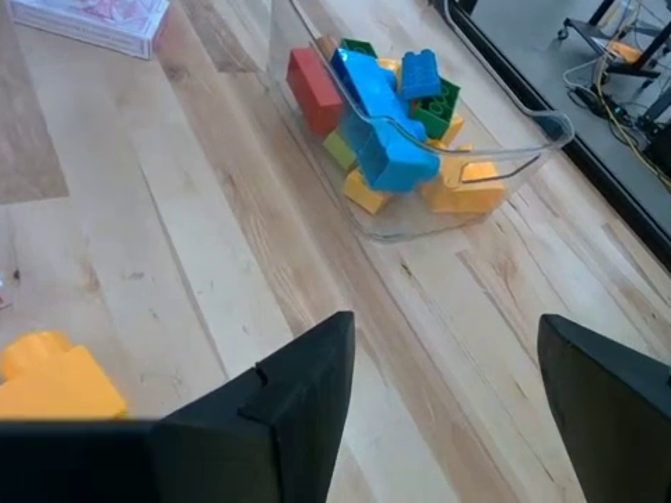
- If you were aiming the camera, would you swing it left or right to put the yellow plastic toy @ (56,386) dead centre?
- Left.
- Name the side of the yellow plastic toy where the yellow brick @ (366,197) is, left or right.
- Right.
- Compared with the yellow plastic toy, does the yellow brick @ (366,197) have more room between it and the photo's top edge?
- No.
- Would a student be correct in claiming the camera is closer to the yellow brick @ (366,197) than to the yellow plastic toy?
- No.
